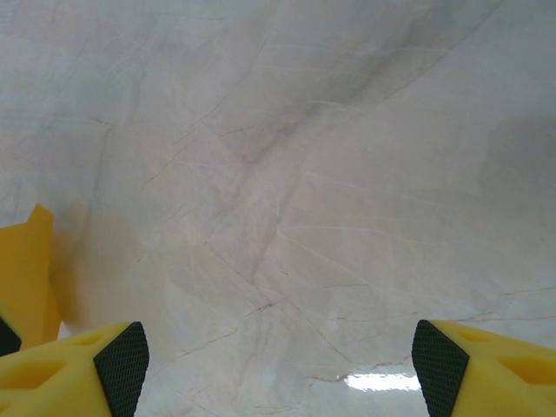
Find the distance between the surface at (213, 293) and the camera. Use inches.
about 8.8 inches
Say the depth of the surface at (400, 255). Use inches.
about 5.9 inches
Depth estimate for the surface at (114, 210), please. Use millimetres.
about 278 millimetres
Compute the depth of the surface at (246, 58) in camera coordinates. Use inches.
about 7.1 inches
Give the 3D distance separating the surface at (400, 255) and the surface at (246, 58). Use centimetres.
about 12.6 centimetres
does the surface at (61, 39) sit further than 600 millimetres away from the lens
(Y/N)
N
